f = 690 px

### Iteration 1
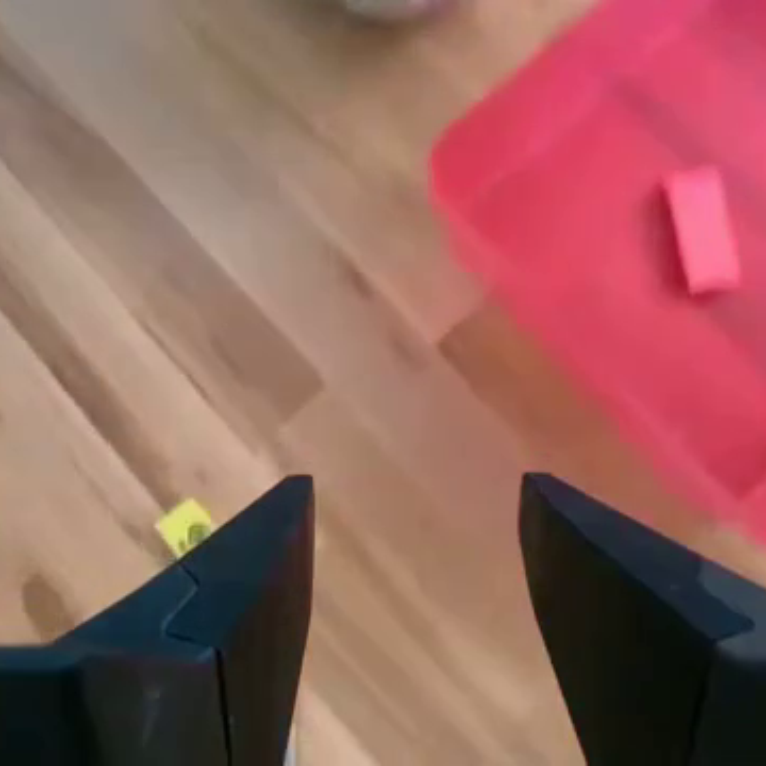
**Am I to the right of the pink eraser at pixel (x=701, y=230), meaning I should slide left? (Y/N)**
N


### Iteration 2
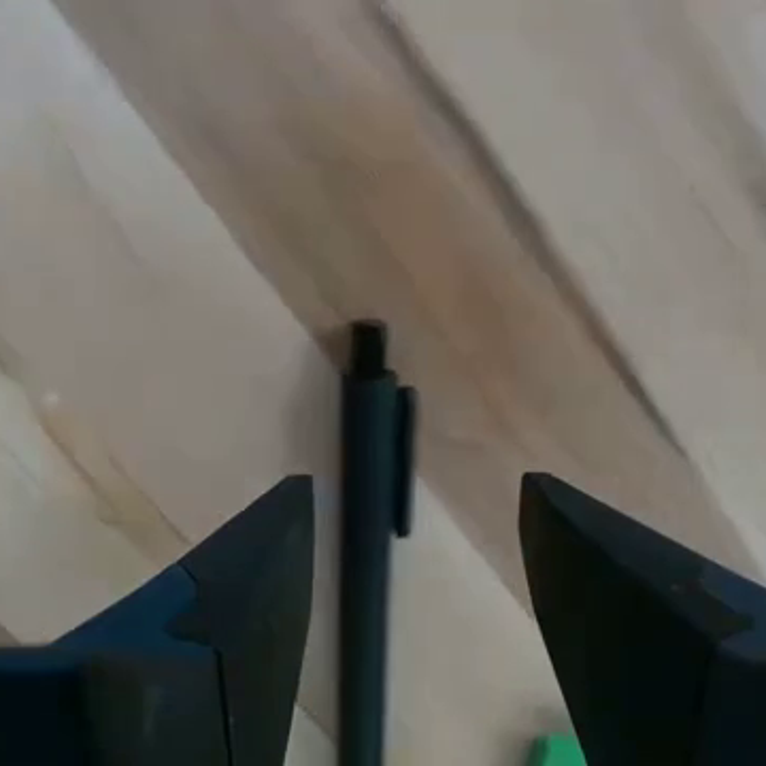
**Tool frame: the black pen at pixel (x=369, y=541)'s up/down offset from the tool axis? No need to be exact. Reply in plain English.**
The up/down offset of the black pen at pixel (x=369, y=541) from the tool axis, in the gripper's frame, is 2 centimetres down.

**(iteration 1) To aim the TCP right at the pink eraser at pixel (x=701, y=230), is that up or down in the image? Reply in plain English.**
Per the wrist feed, pointing the jaws at the pink eraser at pixel (x=701, y=230) needs a move up.

